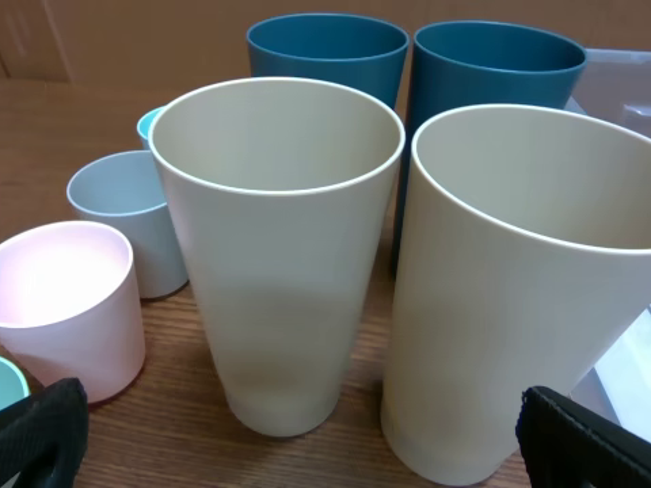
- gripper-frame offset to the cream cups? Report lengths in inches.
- left 0.3 in, up 0.5 in, forward 2.0 in
